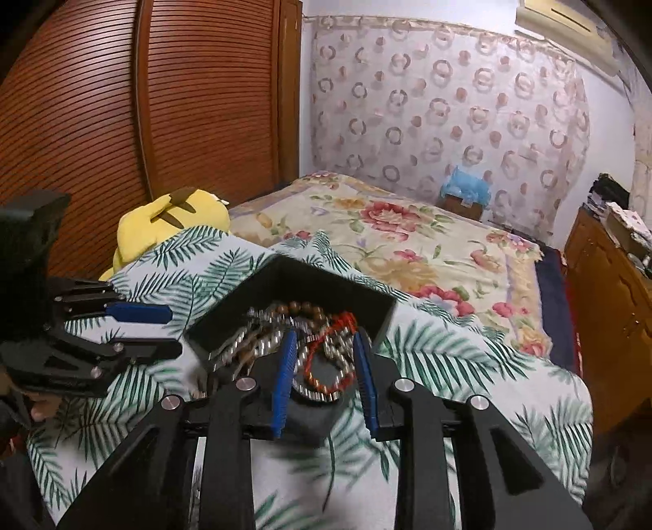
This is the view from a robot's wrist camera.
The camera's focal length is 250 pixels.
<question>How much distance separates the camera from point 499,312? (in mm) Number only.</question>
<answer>632</answer>
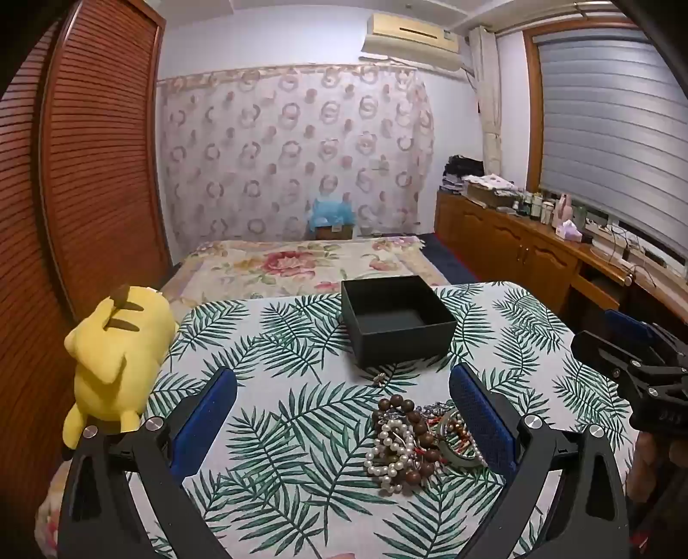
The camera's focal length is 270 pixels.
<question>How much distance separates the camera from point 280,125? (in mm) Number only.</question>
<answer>1744</answer>
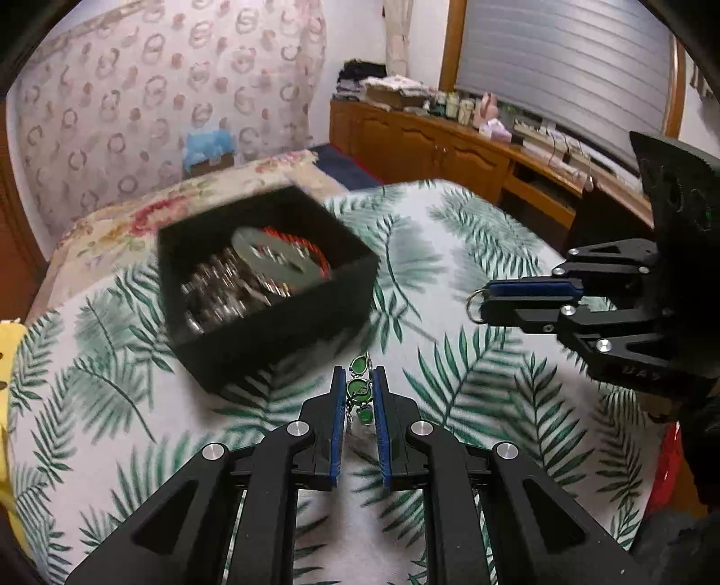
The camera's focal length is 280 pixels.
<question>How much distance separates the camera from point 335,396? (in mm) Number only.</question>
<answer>98</answer>
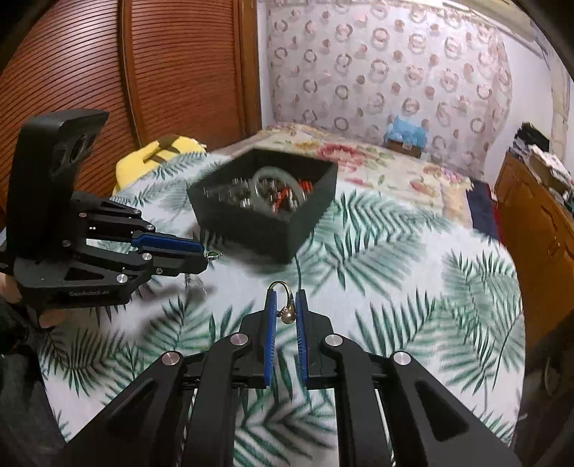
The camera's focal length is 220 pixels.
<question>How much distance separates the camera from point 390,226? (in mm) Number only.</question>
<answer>247</answer>
